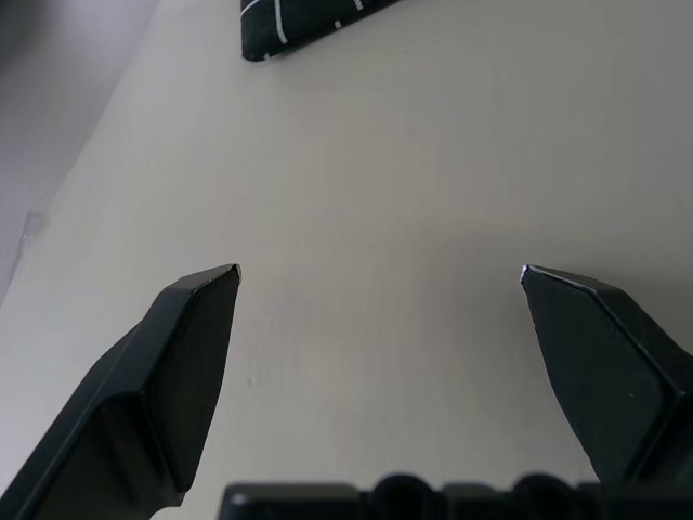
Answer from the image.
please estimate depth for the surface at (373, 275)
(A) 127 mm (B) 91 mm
A
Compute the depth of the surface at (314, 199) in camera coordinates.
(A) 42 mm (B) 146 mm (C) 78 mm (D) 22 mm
B
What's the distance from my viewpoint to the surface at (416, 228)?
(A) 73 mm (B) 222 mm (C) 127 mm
C
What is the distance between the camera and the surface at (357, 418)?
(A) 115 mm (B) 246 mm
A
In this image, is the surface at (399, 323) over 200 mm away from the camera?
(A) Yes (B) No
B
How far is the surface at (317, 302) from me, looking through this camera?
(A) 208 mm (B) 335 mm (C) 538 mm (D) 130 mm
D
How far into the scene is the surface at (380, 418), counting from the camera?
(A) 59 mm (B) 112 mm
B
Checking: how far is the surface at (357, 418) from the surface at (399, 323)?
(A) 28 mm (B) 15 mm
A
